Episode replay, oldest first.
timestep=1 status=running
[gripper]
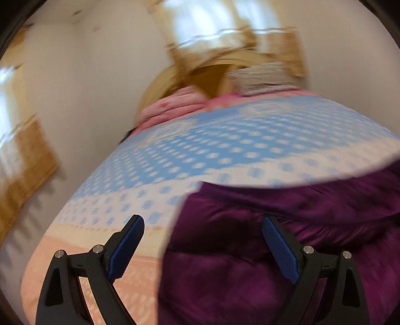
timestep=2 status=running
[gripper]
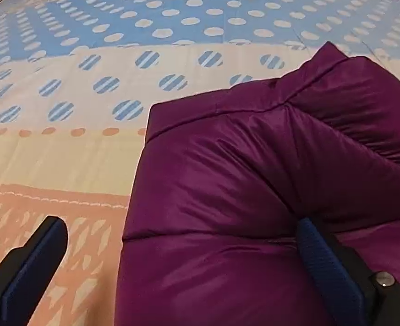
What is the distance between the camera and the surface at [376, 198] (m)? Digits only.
0.1
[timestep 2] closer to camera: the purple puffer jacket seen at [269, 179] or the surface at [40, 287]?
surface at [40, 287]
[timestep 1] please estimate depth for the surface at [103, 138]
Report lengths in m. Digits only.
1.8
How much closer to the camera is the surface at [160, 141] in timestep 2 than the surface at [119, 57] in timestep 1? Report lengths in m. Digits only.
1.3
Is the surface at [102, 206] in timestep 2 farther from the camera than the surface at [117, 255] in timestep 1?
Yes
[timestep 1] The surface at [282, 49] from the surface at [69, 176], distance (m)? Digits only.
2.6
